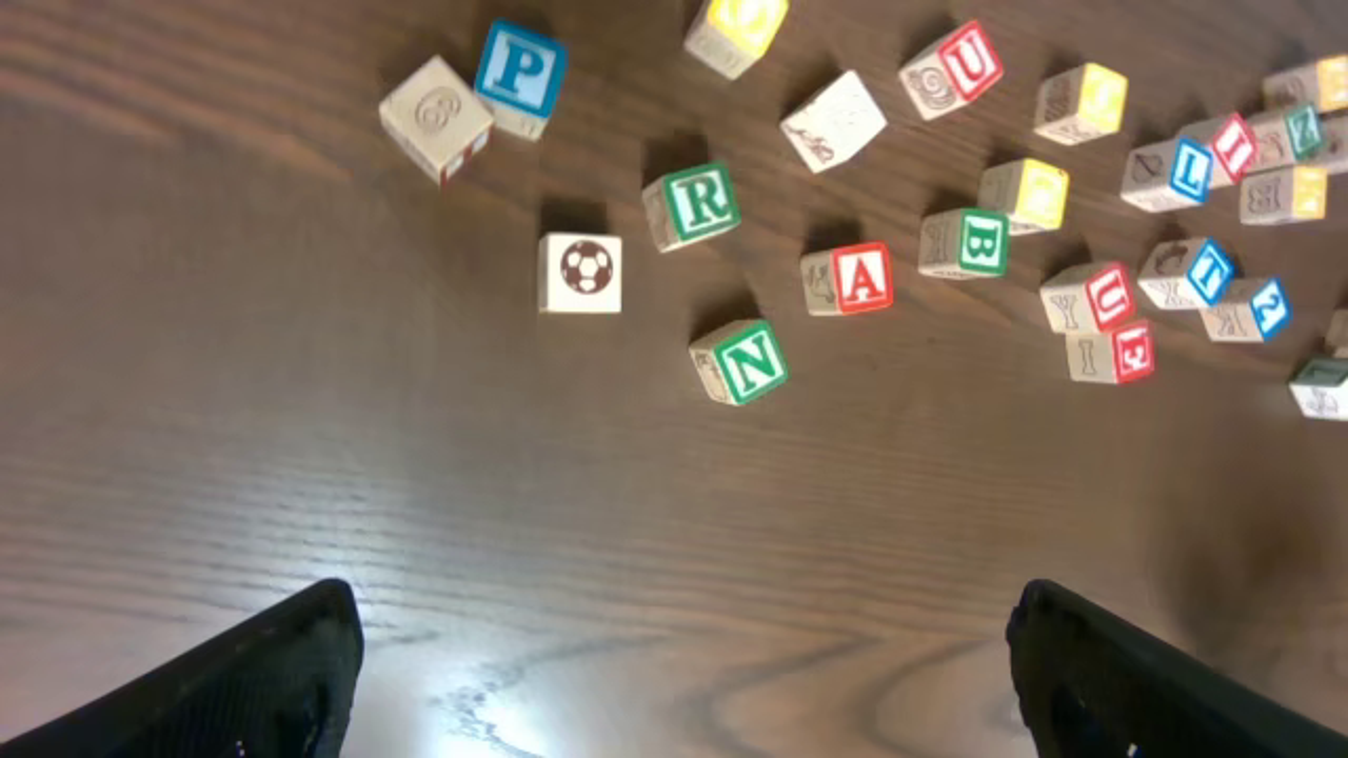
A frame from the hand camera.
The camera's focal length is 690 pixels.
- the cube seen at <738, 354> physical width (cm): 3.8
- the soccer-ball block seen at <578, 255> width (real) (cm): 3.2
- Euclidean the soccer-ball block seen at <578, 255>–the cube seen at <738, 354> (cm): 8.1
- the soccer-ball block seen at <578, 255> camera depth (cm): 27.2
